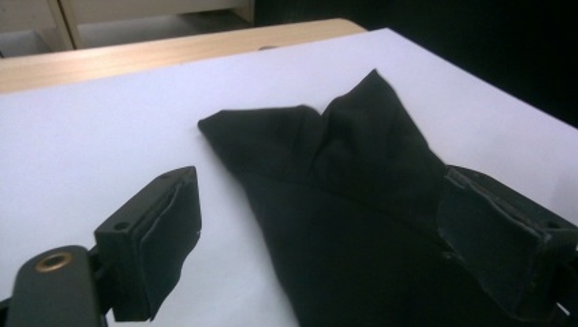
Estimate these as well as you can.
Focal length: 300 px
please estimate depth for the spot at <479, 305>
[a] 7.6in
[b] 2.2in
[c] 14.2in
[d] 4.0in
a

Of the spot at <288, 279> and the spot at <190, 203>, which lies nearer to the camera?
[a] the spot at <288, 279>
[b] the spot at <190, 203>
b

For the spot at <127, 247> and the spot at <14, 141>, whose distance to the camera is larger?
[a] the spot at <14, 141>
[b] the spot at <127, 247>
a

Distance of the spot at <551, 266> from camera < 1in?
[a] Yes
[b] No
b

How much distance separates the camera from the spot at <427, 304>?
[a] 5.2in
[b] 7.4in
[c] 3.6in
b

What's the as-the-crow-flies distance from the spot at <427, 304> to the spot at <14, 141>?
[a] 12.3in
[b] 23.1in
[c] 6.5in
a

